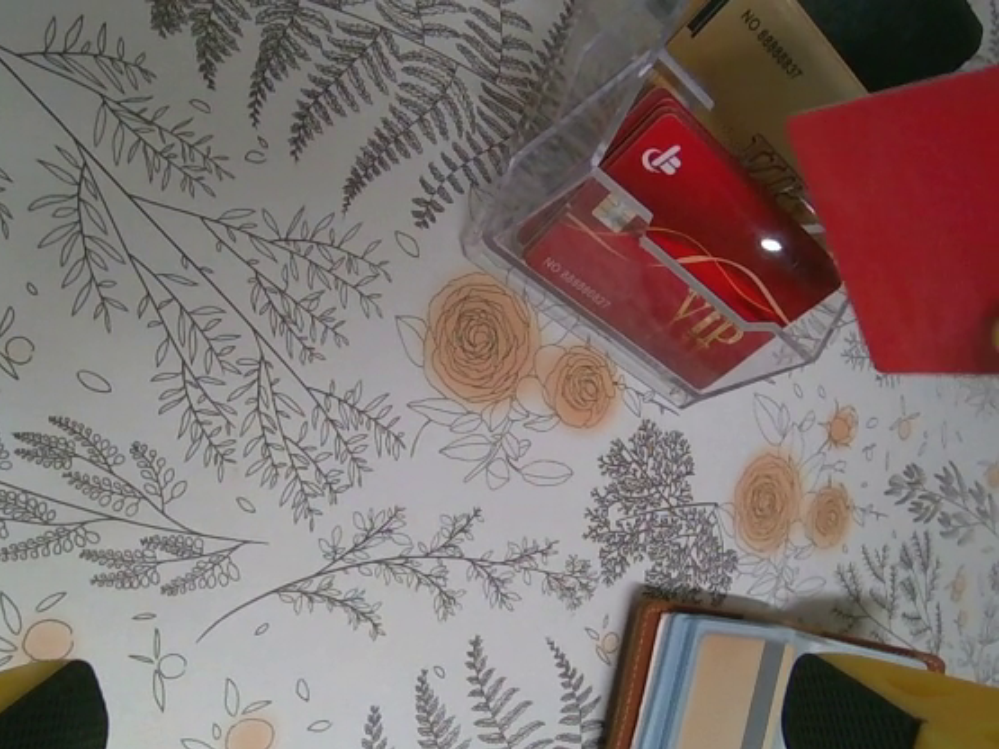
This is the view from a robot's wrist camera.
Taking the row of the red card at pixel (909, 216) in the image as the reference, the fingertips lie below it.
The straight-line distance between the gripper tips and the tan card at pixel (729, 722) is 0.212 m.
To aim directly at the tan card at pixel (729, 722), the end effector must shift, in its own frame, down.
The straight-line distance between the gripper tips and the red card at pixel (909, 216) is 0.142 m.
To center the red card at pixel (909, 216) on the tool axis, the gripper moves 0.102 m to the right and 0.048 m up.
